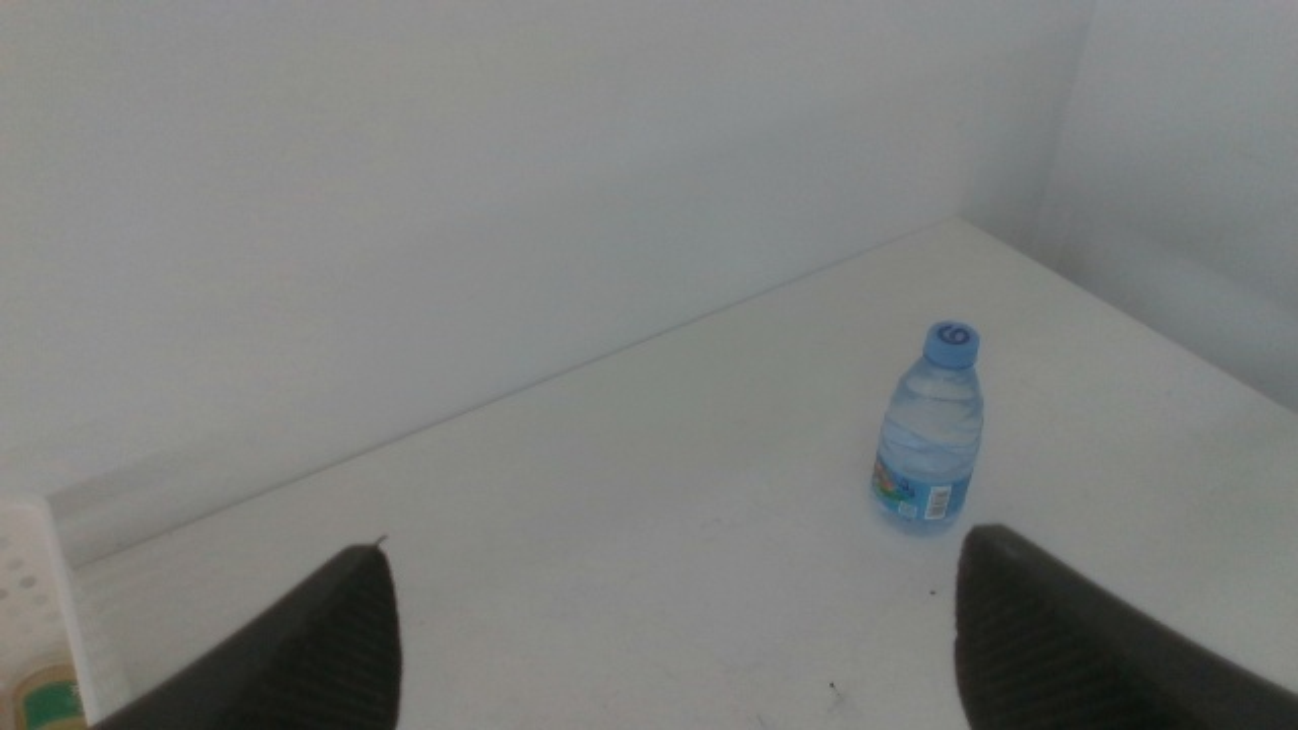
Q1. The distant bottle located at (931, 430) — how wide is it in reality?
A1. around 6.1 centimetres

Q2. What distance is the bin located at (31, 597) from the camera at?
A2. around 53.7 centimetres

